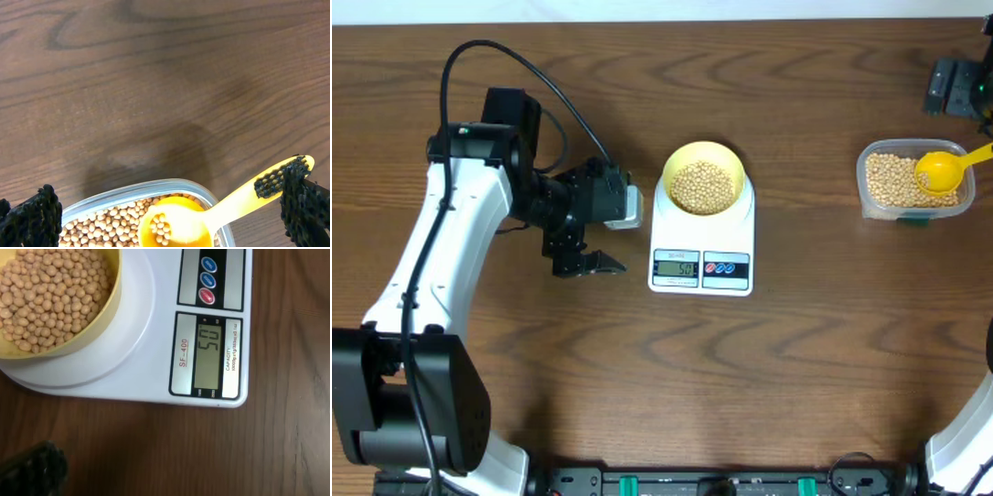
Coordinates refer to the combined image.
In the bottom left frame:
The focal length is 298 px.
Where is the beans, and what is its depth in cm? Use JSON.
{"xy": [47, 283], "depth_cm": 21.8}
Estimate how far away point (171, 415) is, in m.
0.246
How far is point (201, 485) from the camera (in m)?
0.234
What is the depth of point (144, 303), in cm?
23.3
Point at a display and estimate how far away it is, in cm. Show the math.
Pixel: (207, 351)
Edges: (205, 389), (211, 325)
Apparent size = √((211 − 205)² + (389 − 325)²) = 64 px
Physical size ≈ 5.2 cm
Distance = focal length × physical size / apparent size = 298 × 5.2 / 64 = 24.2 cm
